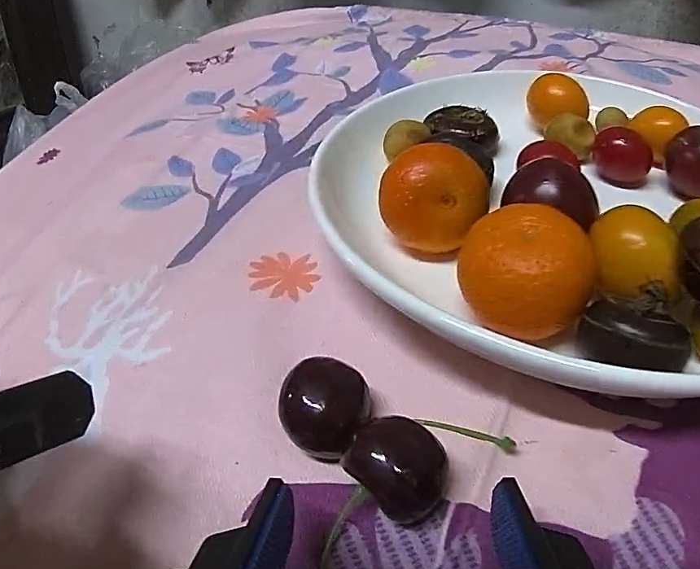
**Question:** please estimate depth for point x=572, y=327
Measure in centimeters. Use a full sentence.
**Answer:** In this image, the depth of point x=572, y=327 is roughly 16 cm.

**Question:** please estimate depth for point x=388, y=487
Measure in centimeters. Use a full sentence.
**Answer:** In this image, the depth of point x=388, y=487 is roughly 12 cm.

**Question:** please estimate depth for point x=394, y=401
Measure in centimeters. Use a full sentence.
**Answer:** In this image, the depth of point x=394, y=401 is roughly 16 cm.

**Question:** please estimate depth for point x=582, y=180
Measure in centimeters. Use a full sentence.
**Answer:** In this image, the depth of point x=582, y=180 is roughly 17 cm.

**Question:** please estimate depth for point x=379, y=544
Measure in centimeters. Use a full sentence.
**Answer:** In this image, the depth of point x=379, y=544 is roughly 13 cm.

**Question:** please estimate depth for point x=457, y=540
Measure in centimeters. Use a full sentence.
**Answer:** In this image, the depth of point x=457, y=540 is roughly 12 cm.

